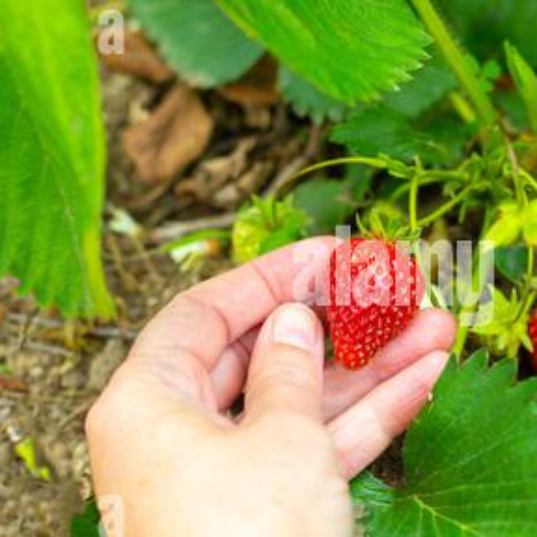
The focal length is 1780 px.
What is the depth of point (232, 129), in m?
0.606
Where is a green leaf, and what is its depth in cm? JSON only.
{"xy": [504, 481], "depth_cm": 42.7}
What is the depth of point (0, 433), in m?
0.521
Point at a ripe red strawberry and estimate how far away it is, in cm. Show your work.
Pixel: (370, 297)
Edge pixels: (351, 368), (385, 241)
Span in pixels = √((385 − 351)² + (368 − 241)²) = 131 px
Actual span ≈ 3.3 cm
Distance from the camera = focal length × actual span ÷ span in pixels = 1780 × 3.3 ÷ 131 = 44.8 cm
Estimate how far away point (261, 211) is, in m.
0.509
